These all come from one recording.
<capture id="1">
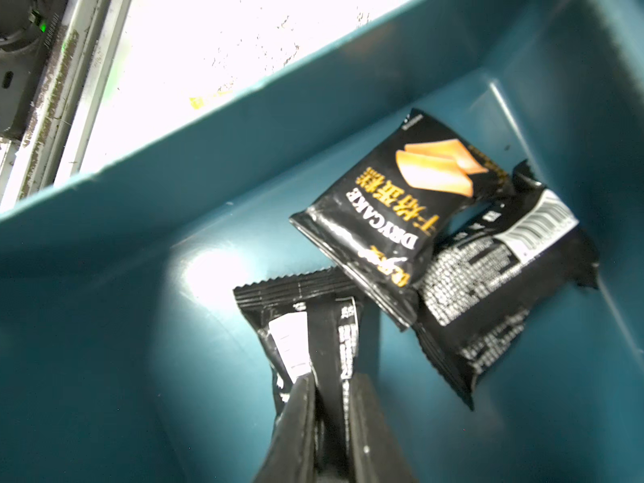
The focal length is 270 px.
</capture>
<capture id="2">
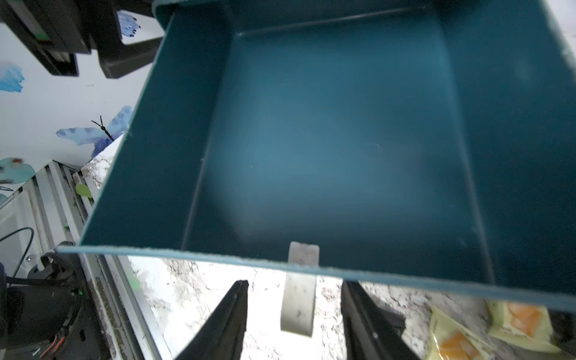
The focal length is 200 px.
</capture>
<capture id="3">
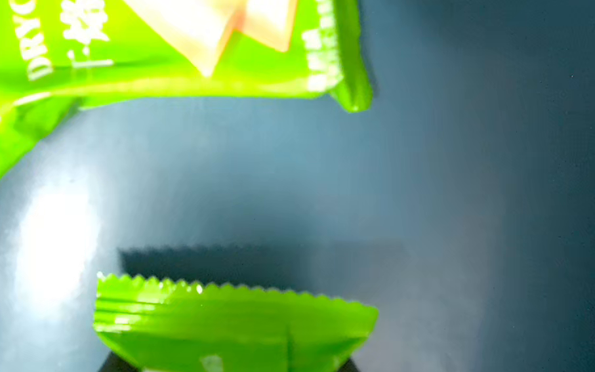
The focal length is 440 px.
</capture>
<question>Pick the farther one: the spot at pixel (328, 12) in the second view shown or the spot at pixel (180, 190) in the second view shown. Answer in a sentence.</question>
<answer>Between the spot at pixel (328, 12) in the second view shown and the spot at pixel (180, 190) in the second view shown, the greater distance from the camera belongs to the spot at pixel (328, 12) in the second view shown.</answer>
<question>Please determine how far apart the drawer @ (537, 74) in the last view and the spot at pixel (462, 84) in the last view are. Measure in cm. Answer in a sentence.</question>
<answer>The segment joining the drawer @ (537, 74) in the last view and the spot at pixel (462, 84) in the last view has a length of 1.7 centimetres.</answer>
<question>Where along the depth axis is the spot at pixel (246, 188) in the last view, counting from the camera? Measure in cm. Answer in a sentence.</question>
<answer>The distance from the camera to the spot at pixel (246, 188) in the last view is 9.5 centimetres.</answer>
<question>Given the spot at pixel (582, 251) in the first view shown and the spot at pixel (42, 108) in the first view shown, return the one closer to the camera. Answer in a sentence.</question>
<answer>Measured from the camera, the closer of the spot at pixel (582, 251) in the first view shown and the spot at pixel (42, 108) in the first view shown is the spot at pixel (582, 251) in the first view shown.</answer>
